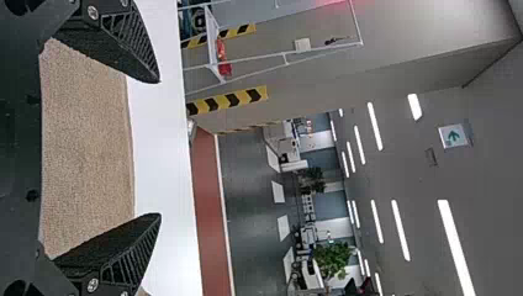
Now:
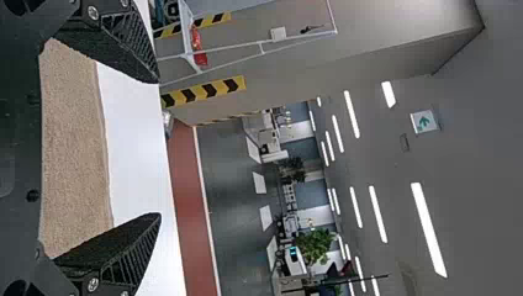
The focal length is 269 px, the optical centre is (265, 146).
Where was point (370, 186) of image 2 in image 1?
[393, 201]
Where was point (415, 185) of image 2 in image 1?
[442, 202]
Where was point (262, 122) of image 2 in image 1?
[282, 132]
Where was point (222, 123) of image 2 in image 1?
[243, 132]
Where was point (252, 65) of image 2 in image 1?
[275, 76]
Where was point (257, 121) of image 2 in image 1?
[277, 130]
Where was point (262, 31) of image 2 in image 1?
[286, 42]
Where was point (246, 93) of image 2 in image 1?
[268, 103]
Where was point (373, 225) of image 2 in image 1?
[395, 240]
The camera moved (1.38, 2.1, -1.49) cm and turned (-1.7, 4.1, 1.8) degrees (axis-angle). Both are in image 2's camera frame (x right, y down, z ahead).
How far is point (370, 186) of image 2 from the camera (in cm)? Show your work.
In image 1: (393, 201)
Lens distortion: small
Without the rotation = (393, 201) rotated by (1.7, -4.1, -1.8) degrees = (371, 188)
Disparity in y = 188 − 186 = 2 px, too small to triangulate
Depth ≈ 621.7 cm
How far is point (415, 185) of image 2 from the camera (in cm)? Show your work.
In image 1: (442, 202)
Lens distortion: small
Without the rotation = (442, 202) rotated by (1.7, -4.1, -1.8) degrees = (416, 187)
Disparity in y = 187 − 185 = 2 px, too small to triangulate
Depth ≈ 376.1 cm
